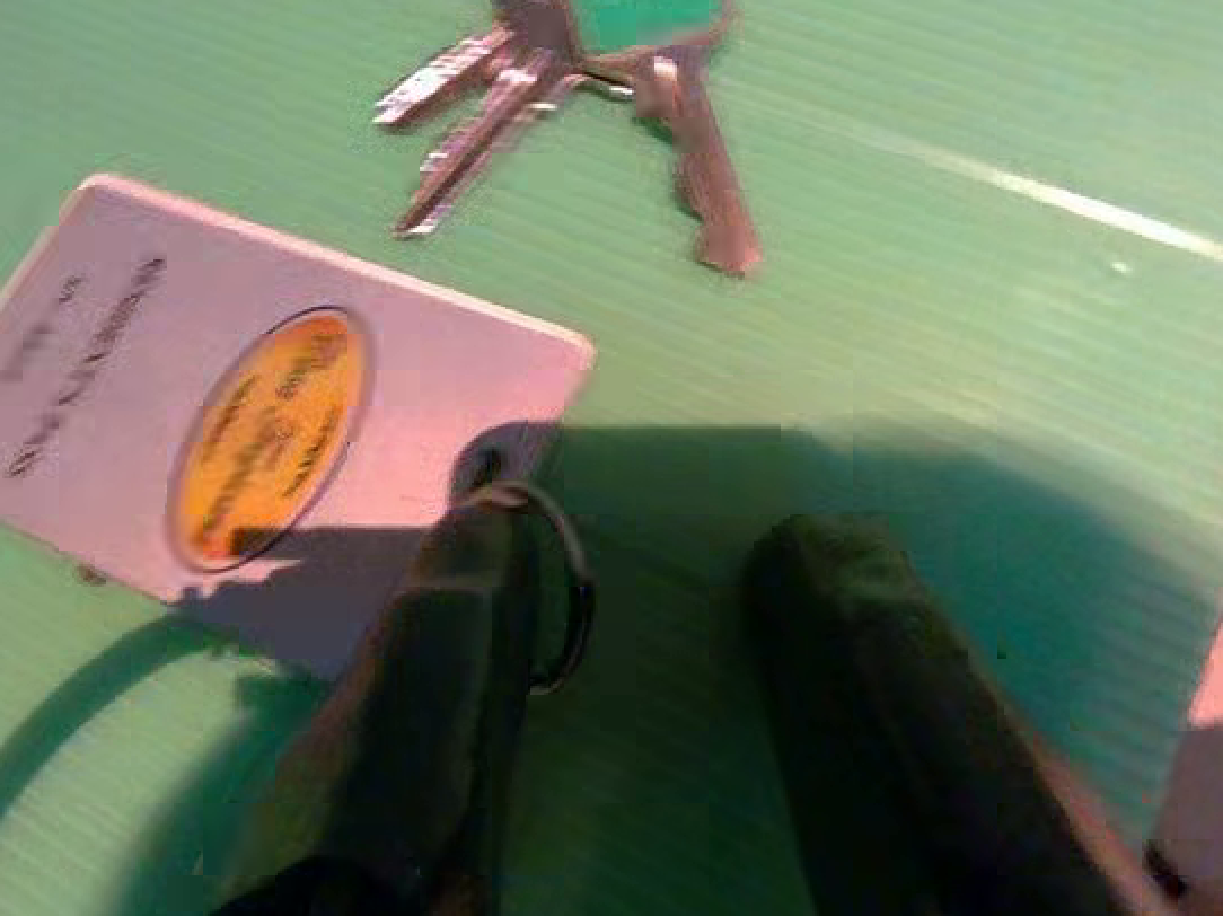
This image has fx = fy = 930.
**Trimming the picture strip by strip from its top, does the white card seen at (229, 425) survive longer than the keys seen at (590, 50)?**
Yes

**To decrease the gap between the keys seen at (590, 50) and the white card seen at (229, 425) by moving only the keys seen at (590, 50), do I sweep it left or right in the image?**
Left

**If the image were flipped so that up becomes down, which side of the white card seen at (229, 425) would the keys seen at (590, 50) be on, right or left?**
Right

